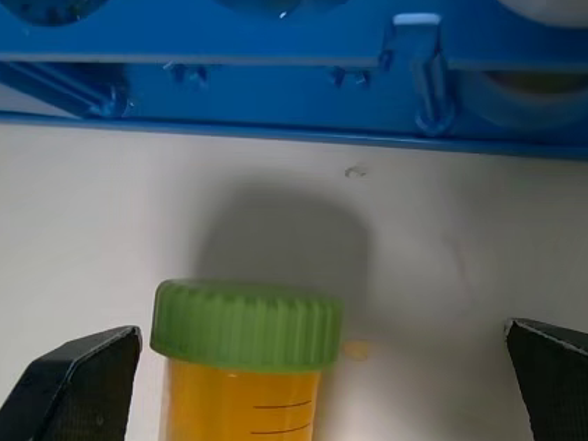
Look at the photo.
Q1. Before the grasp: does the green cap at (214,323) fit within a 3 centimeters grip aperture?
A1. yes

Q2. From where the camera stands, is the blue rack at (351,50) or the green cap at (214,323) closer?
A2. The blue rack is nearer the lens.

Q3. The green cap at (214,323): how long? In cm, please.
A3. Looks like 3.2 centimeters.

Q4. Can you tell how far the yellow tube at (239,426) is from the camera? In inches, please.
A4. 3.7 inches.

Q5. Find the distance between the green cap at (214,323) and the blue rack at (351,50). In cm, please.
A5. My estimate is 4.6 centimeters.

